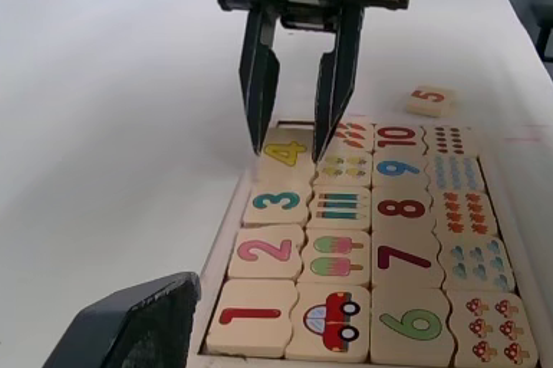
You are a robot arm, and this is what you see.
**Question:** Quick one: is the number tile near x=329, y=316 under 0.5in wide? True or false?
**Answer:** False

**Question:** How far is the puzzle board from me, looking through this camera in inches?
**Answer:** 9in

